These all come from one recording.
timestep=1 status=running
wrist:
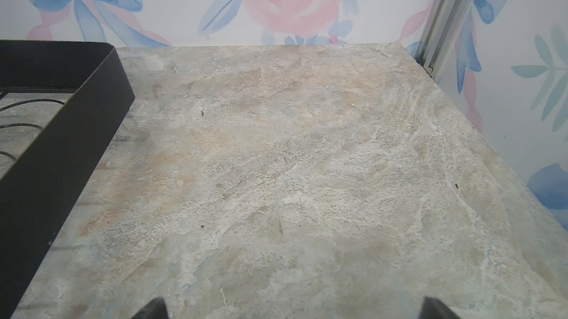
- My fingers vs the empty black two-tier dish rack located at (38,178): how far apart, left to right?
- left: 15.7 cm
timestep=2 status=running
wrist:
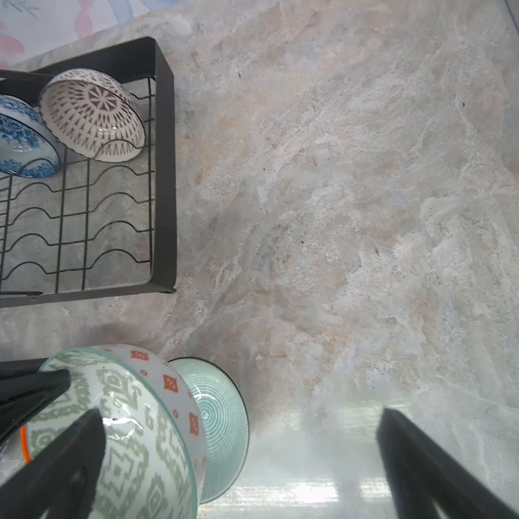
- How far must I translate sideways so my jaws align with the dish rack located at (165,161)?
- left: 8.3 cm
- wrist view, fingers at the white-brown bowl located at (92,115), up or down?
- up
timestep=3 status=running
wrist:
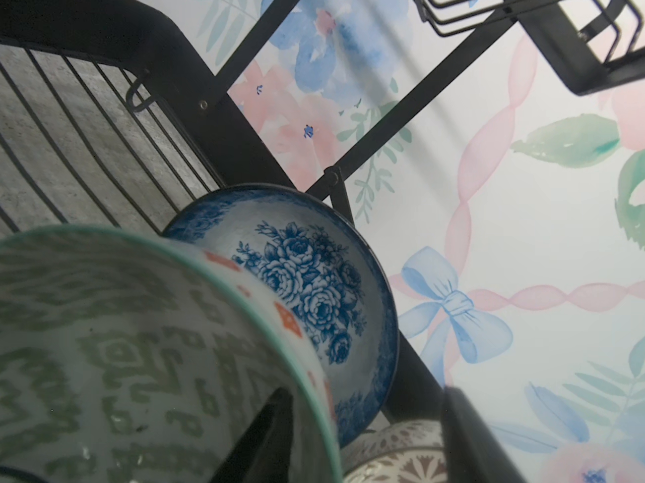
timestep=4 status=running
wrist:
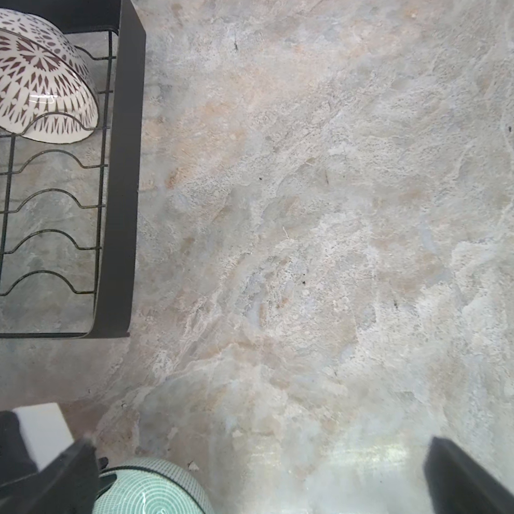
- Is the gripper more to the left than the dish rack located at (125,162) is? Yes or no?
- no
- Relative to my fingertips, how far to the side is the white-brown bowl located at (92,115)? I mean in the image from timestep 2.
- left: 19.0 cm
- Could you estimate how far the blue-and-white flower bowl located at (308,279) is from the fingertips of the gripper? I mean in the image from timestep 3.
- 10.0 cm
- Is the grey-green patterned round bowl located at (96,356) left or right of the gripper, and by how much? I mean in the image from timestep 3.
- left: 9.5 cm
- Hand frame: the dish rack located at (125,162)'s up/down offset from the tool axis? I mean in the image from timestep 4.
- up: 2.1 cm
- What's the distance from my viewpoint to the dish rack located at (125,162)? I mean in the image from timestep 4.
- 30.0 cm
